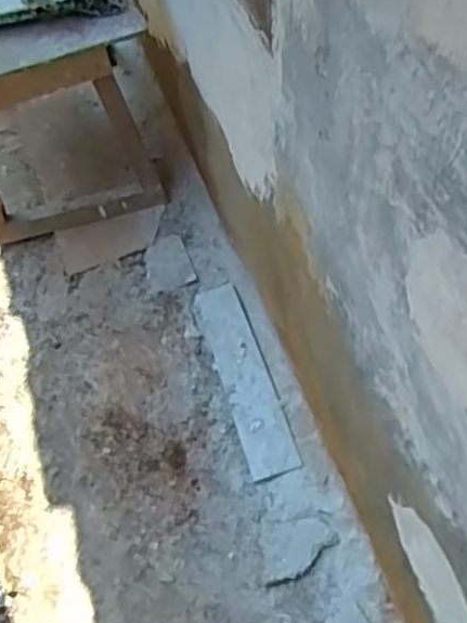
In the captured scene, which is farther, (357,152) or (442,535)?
(442,535)

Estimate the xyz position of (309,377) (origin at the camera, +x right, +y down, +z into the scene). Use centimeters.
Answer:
(15.7, 13.6, 147.8)

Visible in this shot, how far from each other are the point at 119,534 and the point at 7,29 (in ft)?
3.705

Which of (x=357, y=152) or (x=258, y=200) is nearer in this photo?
(x=357, y=152)

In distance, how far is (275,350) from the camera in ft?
5.562

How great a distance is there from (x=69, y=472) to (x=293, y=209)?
795 millimetres

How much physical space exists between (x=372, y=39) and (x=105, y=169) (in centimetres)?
138.2

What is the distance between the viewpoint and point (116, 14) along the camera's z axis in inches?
60.52

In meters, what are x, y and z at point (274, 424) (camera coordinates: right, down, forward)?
(0.091, 0.249, 1.591)

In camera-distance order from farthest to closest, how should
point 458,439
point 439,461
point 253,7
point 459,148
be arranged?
point 253,7 → point 439,461 → point 458,439 → point 459,148

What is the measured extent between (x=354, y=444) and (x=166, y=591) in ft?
1.638

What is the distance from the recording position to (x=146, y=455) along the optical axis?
158.3 centimetres

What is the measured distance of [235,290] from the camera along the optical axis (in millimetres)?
1775

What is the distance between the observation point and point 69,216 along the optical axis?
188.6 cm

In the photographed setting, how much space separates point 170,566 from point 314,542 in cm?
29.7

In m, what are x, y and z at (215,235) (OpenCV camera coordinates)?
(-0.048, -0.198, 1.854)

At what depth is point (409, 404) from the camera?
0.941 metres

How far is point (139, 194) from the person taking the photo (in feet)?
6.246

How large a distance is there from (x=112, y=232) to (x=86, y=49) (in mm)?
515

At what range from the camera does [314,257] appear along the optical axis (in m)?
1.148

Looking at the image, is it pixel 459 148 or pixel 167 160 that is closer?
pixel 459 148

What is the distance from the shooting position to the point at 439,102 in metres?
0.627

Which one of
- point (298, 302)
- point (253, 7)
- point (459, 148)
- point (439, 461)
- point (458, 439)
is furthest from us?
point (298, 302)
